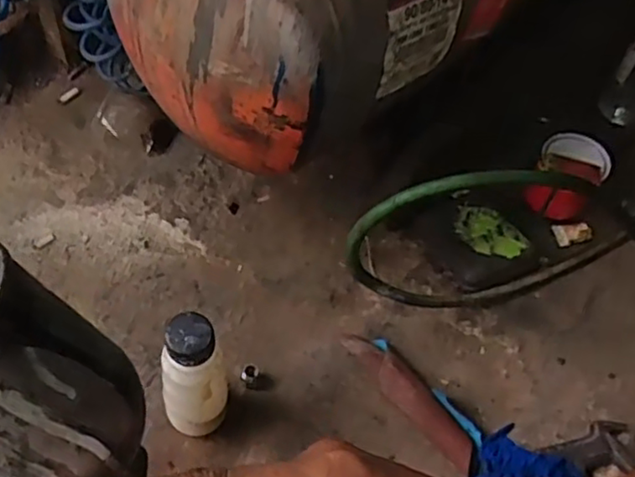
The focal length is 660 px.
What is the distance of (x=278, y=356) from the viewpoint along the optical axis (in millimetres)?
732

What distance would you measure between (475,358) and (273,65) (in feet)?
1.31

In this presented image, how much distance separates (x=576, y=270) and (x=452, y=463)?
268 mm

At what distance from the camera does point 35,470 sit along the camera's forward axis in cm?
20.7

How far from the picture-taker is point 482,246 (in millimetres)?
753

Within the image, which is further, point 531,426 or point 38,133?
point 38,133

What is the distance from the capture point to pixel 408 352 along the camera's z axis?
743 mm

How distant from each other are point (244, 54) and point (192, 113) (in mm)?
105

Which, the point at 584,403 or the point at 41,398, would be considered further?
the point at 584,403

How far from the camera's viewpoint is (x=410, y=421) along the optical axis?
680mm

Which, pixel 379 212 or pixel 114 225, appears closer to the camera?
pixel 379 212

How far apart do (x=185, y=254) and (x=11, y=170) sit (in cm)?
26.1

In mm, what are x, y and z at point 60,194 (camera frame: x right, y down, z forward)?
(-327, -56, 797)

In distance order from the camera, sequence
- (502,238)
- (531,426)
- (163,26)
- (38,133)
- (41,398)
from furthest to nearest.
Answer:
(38,133) → (502,238) → (531,426) → (163,26) → (41,398)

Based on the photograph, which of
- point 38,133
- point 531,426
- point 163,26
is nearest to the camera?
point 163,26

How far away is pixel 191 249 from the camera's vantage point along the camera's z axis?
79.9 cm

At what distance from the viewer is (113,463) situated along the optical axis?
22.8 cm

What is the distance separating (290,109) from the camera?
20.70 inches

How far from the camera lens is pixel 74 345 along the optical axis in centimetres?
21.8

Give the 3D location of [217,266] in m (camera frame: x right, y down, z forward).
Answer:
(-0.124, 0.035, 0.792)

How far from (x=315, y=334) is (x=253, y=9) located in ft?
1.27

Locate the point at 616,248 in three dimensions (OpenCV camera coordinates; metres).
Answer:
(0.323, 0.014, 0.790)

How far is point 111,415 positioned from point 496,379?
56.1 cm
